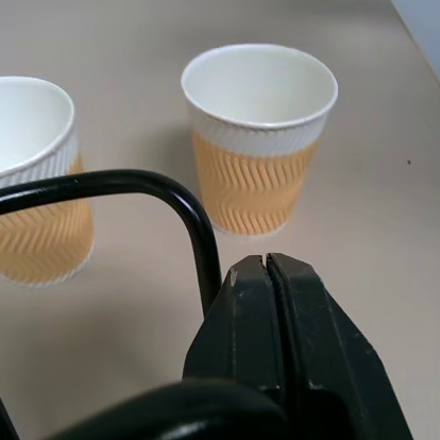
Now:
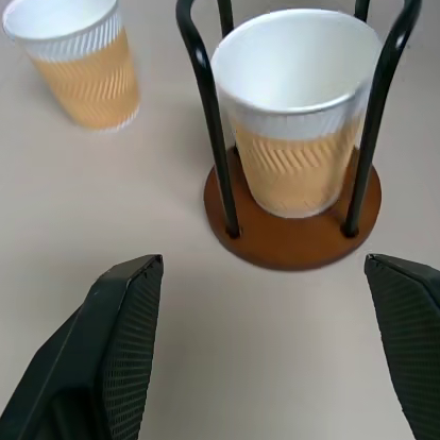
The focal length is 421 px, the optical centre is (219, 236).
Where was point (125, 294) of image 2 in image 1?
on the gripper
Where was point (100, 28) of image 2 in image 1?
[49, 160]
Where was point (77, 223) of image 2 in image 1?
out of view
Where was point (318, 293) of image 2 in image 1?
out of view
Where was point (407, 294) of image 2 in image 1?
on the gripper
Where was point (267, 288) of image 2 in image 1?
out of view
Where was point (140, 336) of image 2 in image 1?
on the gripper
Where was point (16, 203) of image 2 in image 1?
out of view
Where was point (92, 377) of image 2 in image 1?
on the gripper
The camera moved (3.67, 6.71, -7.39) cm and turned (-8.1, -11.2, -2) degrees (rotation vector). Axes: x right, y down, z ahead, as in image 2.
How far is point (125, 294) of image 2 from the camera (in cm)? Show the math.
Same point in image 1: it moves with the camera, so can't triangulate
Depth ≈ 7.5 cm
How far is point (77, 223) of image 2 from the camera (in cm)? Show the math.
Same point in image 1: out of view, so can't triangulate
Depth ≈ 26.8 cm
